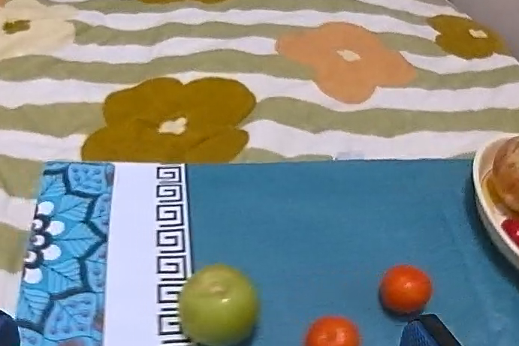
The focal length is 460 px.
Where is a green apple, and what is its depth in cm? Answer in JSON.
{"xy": [219, 305], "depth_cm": 27.0}
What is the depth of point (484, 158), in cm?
39.5
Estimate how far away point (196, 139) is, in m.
0.710
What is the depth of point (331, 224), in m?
0.373
